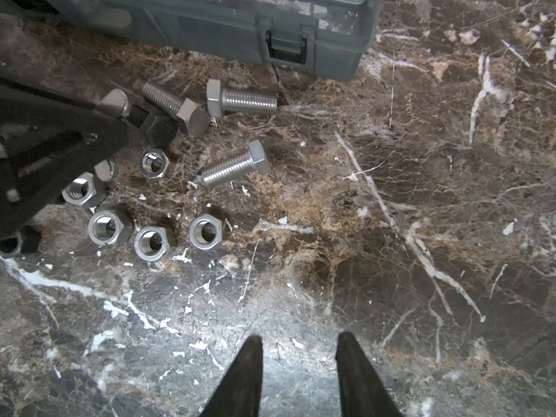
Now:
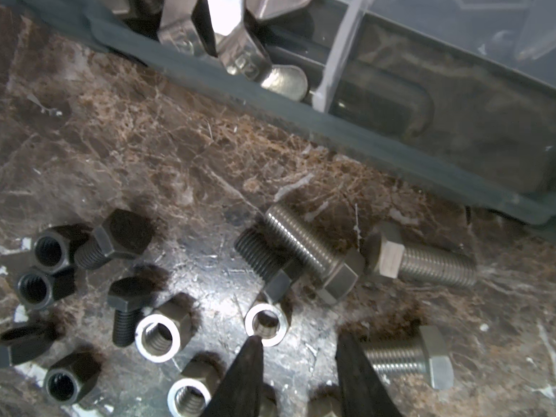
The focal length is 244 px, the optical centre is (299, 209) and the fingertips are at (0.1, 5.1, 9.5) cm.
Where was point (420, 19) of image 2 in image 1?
out of view
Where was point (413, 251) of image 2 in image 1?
[231, 92]
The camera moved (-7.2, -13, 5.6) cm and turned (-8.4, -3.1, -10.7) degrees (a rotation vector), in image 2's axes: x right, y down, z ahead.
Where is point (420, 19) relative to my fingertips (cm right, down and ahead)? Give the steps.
Same point in image 1: out of view, so can't triangulate
Depth by eye ≈ 10.7 cm
Right of the camera ≈ 5.4 cm
Down from the camera ≈ -7.8 cm
From the fingertips = (right, down, depth) - fingertips = (5.4, -7.8, 10.7) - (0.1, 5.1, 9.5) = (5.3, -12.9, 1.2) cm
Is that point where the fingertips would close? no
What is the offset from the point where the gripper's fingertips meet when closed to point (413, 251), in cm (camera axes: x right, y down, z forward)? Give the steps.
Same point in image 1: (231, 92)
Lens distortion: small, but non-square pixels can throw off triangulation
Depth by eye ≈ 10.9 cm
Right of the camera = (x - centre x) * depth / focal length = (413 - 299) * 10.9 / 244 = 5.1 cm
Down from the camera = (y - centre y) * depth / focal length = (251 - 209) * 10.9 / 244 = 1.9 cm
From the fingertips = (right, down, depth) - fingertips = (5.1, 1.9, 10.9) - (0.1, 5.1, 9.5) = (5.0, -3.2, 1.4) cm
Is that point where the fingertips would close? no
